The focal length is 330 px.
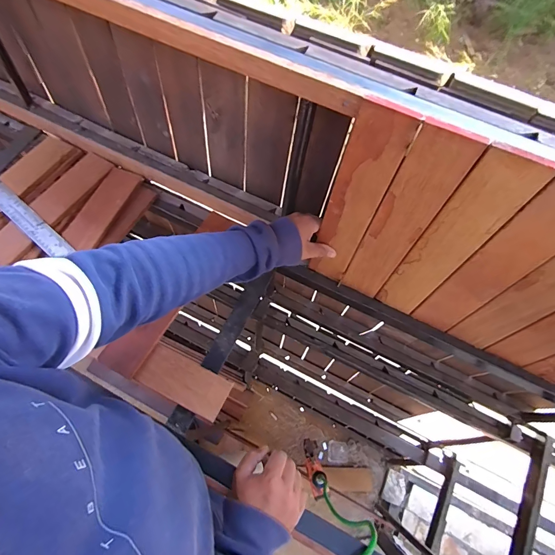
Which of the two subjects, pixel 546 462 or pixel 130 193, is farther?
pixel 546 462

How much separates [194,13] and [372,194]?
12.05 inches

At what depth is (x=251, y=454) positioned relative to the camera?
49.4 cm

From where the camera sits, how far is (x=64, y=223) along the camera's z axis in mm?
630

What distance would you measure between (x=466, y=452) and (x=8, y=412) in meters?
1.226

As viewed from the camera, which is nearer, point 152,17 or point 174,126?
point 152,17

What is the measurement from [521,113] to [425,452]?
3.293ft

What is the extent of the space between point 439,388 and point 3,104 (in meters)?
1.175

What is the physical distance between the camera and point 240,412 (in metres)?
1.267

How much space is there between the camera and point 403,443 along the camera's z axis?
1045 mm

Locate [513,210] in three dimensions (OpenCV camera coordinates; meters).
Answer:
(0.258, -0.073, 0.364)

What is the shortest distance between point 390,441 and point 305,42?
1.083m

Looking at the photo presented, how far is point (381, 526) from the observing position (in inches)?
45.40

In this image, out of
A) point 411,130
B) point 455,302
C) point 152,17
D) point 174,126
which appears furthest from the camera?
point 174,126

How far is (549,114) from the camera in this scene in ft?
1.159

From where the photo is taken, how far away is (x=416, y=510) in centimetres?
121.2

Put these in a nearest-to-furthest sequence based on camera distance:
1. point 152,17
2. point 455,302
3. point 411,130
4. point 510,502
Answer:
point 411,130 → point 152,17 → point 455,302 → point 510,502

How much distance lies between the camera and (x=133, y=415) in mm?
407

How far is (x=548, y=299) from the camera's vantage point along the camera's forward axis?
43.8 centimetres

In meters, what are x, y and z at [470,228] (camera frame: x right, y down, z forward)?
(0.235, -0.059, 0.407)

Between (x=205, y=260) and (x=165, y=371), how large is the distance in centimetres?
23.1

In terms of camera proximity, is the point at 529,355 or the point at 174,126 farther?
the point at 174,126

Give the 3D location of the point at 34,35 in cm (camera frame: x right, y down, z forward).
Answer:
(-45.4, -45.1, 62.4)
